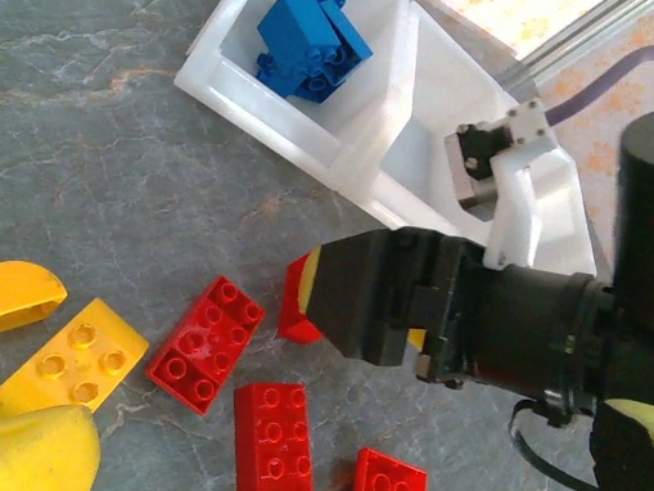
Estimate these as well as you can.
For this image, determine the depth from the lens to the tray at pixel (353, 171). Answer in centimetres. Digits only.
32.9
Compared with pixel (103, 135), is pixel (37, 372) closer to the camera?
Yes.
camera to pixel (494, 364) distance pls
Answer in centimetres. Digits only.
20.9
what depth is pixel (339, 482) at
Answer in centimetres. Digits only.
27.9
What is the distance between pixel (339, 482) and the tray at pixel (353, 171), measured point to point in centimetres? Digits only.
18.7
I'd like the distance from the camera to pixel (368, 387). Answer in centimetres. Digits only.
32.0
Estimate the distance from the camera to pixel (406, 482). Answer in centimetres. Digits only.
28.5
